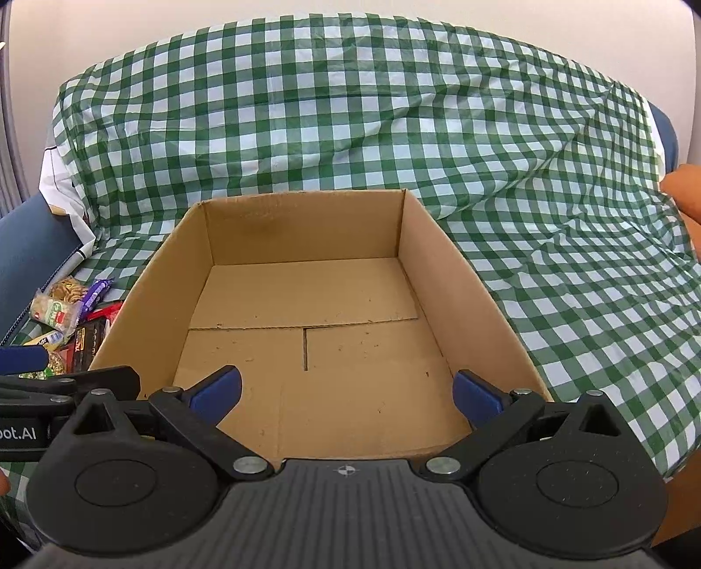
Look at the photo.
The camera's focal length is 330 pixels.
Which is at a greater distance from the camera, point (168, 289) or point (341, 277)? Tell me briefly.
=> Point (341, 277) is farther.
Could you estimate how far point (555, 61) is from the camera in cm? Tell me briefly.
=> 56.6 centimetres from the camera.
Point (370, 289) is how far from the camera in cm? Tell me briefly.
=> About 40.3 centimetres from the camera.
How far is point (376, 183) from me, looking through this camera in cm? Tell me briefly.
=> Maybe 59.7 centimetres.
Check whether the distance from the camera to point (302, 75) is below 40 centimetres.
=> no
camera to point (342, 39) distance pls
Use cm. Tell me briefly.
=> 51.9 centimetres.
